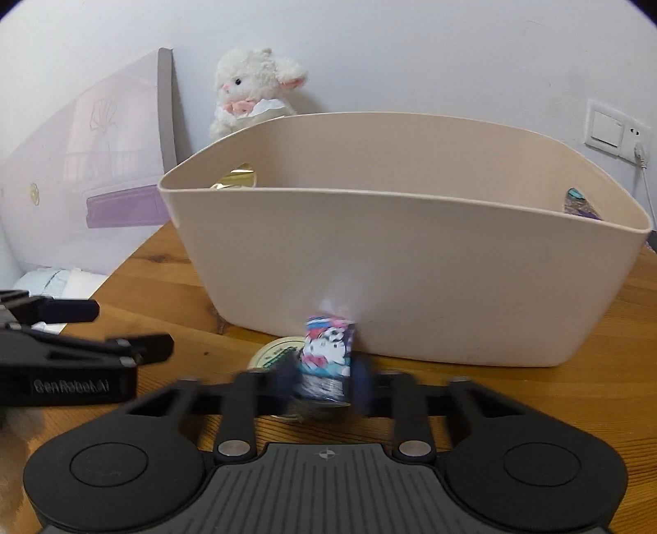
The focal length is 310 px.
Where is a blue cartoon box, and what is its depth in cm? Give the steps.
Location: (325, 362)
Edge pixels: (300, 355), (350, 360)
Apparent size = √((350 - 300)² + (360 - 355)²) = 50 px
True size ≈ 2.2 cm
Depth = focal length · true size / apparent size = 310 · 2.2 / 50 = 13.6 cm
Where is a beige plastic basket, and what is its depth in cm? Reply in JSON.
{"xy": [430, 230], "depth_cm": 11.3}
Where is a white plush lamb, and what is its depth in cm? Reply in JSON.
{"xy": [251, 82], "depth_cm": 37.3}
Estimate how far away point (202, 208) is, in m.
0.139
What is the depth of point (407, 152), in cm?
27.9
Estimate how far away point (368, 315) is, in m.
0.161
